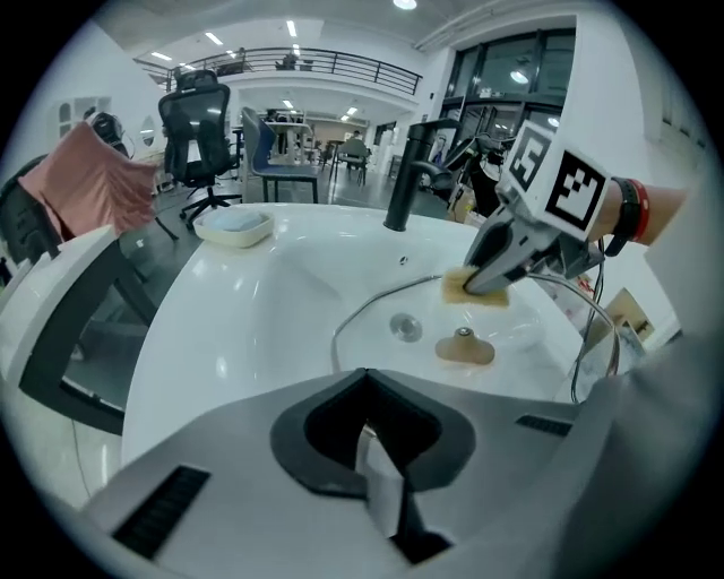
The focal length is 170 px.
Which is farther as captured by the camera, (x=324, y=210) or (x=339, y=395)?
(x=324, y=210)

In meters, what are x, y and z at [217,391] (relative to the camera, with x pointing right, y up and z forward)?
(-0.092, -0.066, 0.079)

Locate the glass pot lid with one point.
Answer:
(526, 327)

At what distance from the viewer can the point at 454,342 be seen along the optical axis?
0.185m

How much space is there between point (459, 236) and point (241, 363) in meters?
0.433

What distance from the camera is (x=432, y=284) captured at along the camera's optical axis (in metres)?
0.332

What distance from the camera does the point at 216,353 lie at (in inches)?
3.78

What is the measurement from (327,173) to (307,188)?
178.8cm

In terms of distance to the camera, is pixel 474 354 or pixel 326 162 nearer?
pixel 474 354

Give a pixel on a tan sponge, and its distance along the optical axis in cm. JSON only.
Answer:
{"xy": [482, 299], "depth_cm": 18.8}

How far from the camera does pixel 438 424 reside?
55mm

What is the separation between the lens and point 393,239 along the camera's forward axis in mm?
284

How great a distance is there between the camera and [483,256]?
0.198 meters

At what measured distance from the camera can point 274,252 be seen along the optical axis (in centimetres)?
19.5

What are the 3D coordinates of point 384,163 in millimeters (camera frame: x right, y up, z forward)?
(565, 3323, 3912)

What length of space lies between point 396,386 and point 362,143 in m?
3.027

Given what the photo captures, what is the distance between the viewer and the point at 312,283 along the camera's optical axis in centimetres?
24.0

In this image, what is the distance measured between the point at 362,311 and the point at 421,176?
242 millimetres

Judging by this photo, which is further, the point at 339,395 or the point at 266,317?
the point at 266,317
